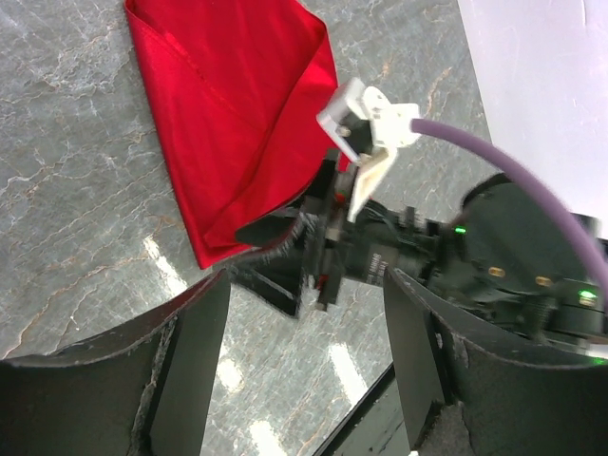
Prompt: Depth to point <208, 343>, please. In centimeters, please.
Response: Approximately 11.6 cm.

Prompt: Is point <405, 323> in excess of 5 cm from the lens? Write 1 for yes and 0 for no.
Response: 1

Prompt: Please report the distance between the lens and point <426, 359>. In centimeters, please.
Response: Approximately 9.5 cm.

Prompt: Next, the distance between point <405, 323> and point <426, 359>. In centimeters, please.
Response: Approximately 2.1 cm.

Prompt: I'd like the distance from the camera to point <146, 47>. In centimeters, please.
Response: Approximately 30.3 cm.

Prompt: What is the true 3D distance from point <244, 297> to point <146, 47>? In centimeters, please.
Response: Approximately 23.8 cm.

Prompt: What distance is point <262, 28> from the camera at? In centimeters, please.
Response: Approximately 38.7 cm.

